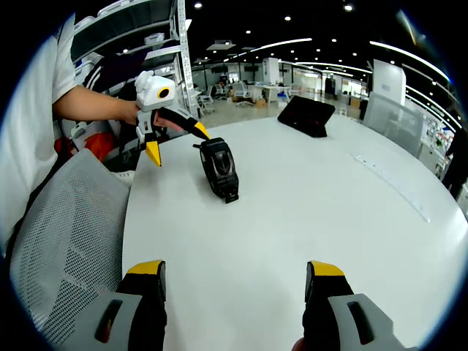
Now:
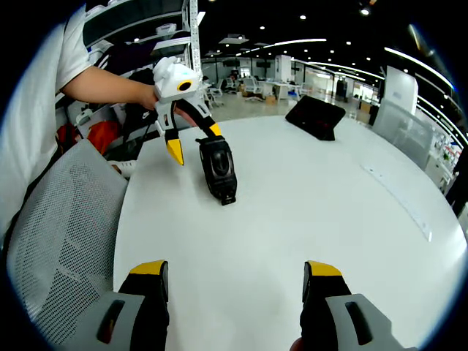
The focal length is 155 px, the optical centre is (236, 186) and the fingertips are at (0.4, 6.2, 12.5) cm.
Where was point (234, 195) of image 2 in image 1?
[236, 192]
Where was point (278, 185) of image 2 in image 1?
[278, 181]
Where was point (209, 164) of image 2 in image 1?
[211, 164]
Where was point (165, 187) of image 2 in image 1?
[167, 190]
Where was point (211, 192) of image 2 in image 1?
[214, 192]
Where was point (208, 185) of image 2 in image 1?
[210, 185]
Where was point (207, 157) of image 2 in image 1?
[208, 158]
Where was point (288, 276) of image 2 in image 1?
[290, 275]
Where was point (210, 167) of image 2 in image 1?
[212, 167]
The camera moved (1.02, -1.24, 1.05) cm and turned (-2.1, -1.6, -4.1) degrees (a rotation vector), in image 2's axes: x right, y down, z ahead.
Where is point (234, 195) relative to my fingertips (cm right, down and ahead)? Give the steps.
Match in image 1: (236, 192)
Lens distortion: small
Without the rotation = (236, 192) rotated by (2.1, 1.6, 4.1) degrees = (240, 186)
Parallax in y = 186 - 195 = -9 px, too small to triangulate
Estimated depth: about 24.2 cm
Right of the camera = (x - centre x) * depth / focal length = (234 - 236) * 24.2 / 155 = -0.3 cm
Down from the camera = (y - centre y) * depth / focal length = (195 - 186) * 24.2 / 155 = 1.4 cm
Offset = (right, down, depth) - fingertips = (-0.3, 1.4, 24.2) - (0.4, 6.2, 12.5) = (-0.7, -4.8, 11.7) cm
Between the fingers? no
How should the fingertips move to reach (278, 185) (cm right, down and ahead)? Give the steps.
Match in image 1: (278, 181)
Lens distortion: small
Without the rotation = (278, 181) rotated by (2.1, 1.6, 4.1) degrees = (283, 178)
Parallax in y = 178 - 185 = -7 px, too small to triangulate
Estimated depth: about 27.6 cm
Right of the camera: about 7.8 cm
Down from the camera: about -0.2 cm
Offset = (right, down, depth) - fingertips = (7.8, -0.2, 27.6) - (0.4, 6.2, 12.5) = (7.4, -6.4, 15.1) cm
Between the fingers? no
